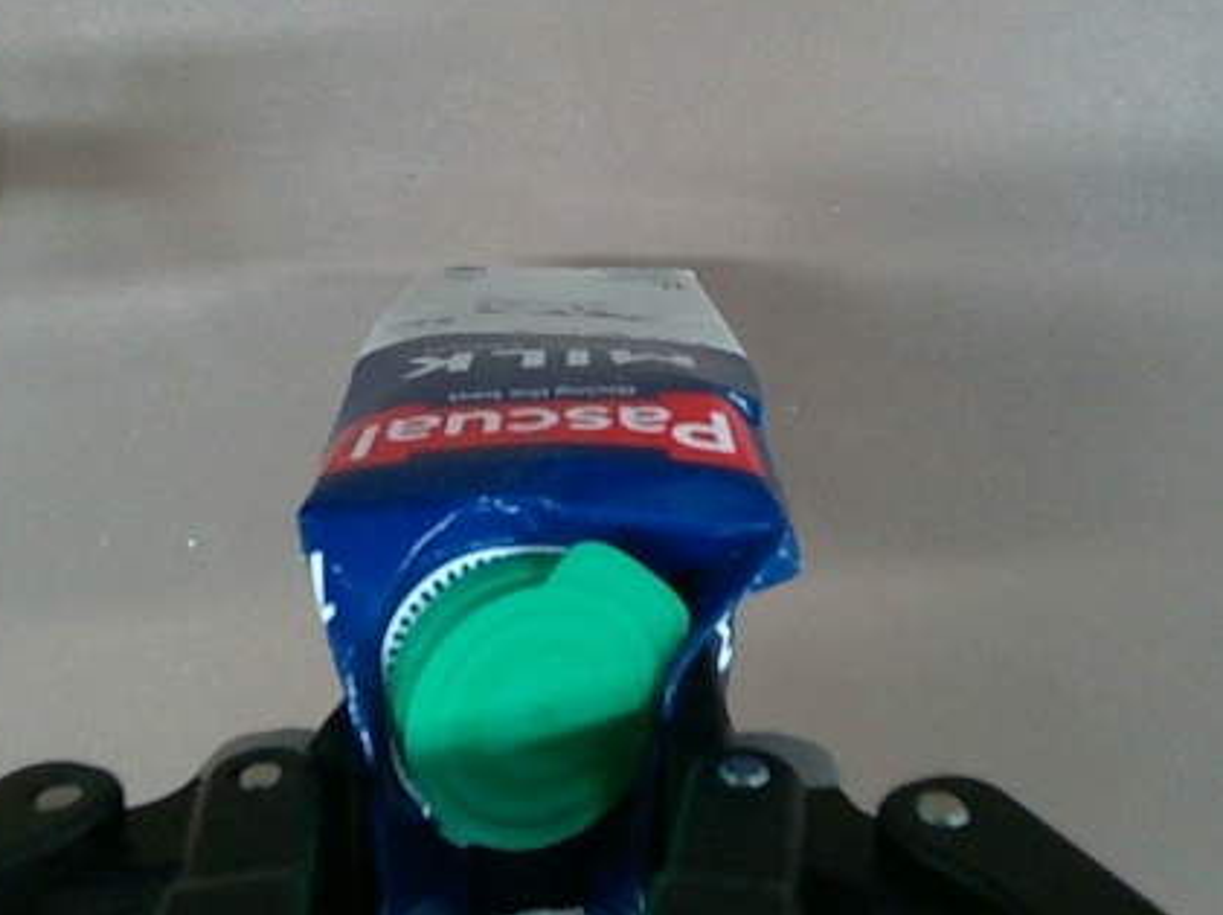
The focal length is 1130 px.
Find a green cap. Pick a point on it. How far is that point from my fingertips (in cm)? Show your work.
Where the fingertips would meet: at (545, 728), depth ≈ 16.4 cm
Green cap: at (527, 675), depth ≈ 12.2 cm
Ahead = object depth − fingertip depth = 12.2 − 16.4 = -4.2 cm
Right of the fingertips ≈ 0.1 cm
Down from the fingertips ≈ -2.2 cm
Distance = √(ahead² + right² + down²) = √((-4.2)² + 0.1² + (-2.2)²) = 4.7 cm
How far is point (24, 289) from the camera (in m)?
0.38
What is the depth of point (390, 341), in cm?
19.1
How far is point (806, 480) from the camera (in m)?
0.39
